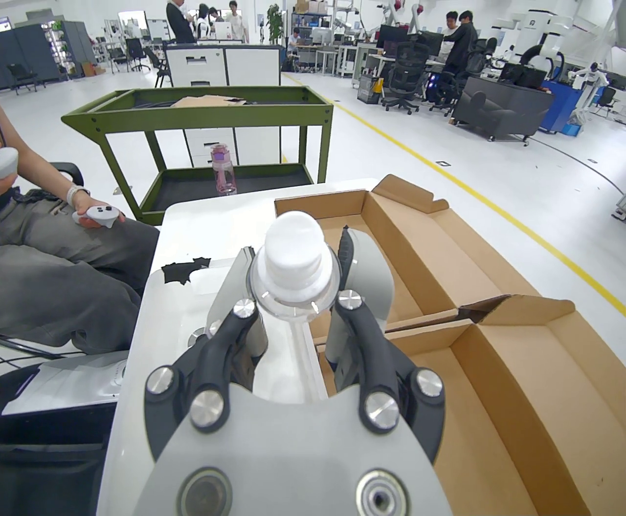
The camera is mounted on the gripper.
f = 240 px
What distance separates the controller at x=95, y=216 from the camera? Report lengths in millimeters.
around 564 millimeters
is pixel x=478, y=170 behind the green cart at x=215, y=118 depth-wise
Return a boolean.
true
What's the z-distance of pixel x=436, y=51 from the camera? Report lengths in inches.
around 127.4 inches
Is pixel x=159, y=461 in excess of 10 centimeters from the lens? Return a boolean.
false
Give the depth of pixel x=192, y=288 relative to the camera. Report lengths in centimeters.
around 34.9 centimeters
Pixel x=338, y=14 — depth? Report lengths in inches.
around 190.4 inches
